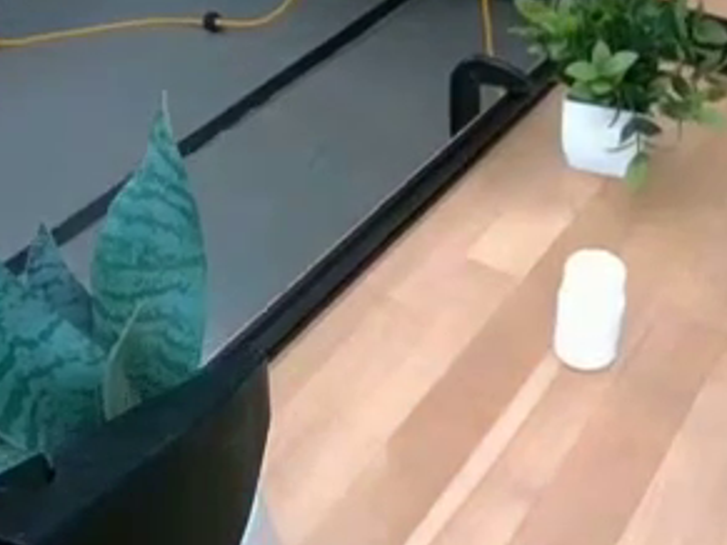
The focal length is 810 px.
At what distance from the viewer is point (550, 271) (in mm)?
575

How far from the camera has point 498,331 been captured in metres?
0.54

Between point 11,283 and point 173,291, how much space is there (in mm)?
58

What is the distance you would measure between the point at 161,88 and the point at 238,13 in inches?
19.26

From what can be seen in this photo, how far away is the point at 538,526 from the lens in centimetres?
43.3

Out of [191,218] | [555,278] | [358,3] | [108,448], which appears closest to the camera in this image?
[108,448]

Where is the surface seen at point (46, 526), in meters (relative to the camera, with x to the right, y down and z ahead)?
(-0.024, 0.020, 0.065)

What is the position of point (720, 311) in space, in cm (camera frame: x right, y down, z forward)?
(24.5, 2.7, 53.4)

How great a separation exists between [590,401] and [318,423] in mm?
167

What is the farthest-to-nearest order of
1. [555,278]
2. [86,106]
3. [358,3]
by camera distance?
[358,3] → [86,106] → [555,278]

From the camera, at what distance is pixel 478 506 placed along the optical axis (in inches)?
17.55

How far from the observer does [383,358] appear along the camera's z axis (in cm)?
52.7

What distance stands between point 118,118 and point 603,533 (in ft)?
7.09

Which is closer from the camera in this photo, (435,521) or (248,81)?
(435,521)

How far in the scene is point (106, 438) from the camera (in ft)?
0.27

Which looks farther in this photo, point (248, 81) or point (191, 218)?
point (248, 81)

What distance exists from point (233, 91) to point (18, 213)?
0.70m

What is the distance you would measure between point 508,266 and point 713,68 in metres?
0.22

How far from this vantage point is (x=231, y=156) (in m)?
2.16

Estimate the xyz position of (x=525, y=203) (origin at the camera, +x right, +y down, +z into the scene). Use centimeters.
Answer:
(12.9, -5.4, 63.0)

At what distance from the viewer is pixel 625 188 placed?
0.63 meters

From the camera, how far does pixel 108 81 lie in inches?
98.41

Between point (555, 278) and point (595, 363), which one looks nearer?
point (595, 363)
